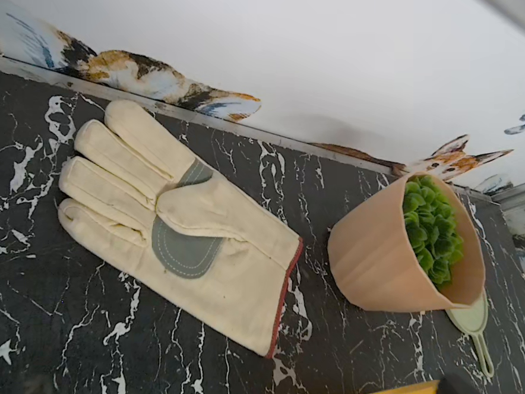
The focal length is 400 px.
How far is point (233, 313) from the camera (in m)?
0.369
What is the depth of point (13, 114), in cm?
33.3
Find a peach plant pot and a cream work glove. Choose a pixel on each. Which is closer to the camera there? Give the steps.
Peach plant pot: pixel (382, 280), depth: about 39.6 cm
Cream work glove: pixel (156, 213), depth: about 35.9 cm
Compare the depths: 35.9 < 39.6
Answer: cream work glove
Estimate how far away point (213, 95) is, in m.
0.457
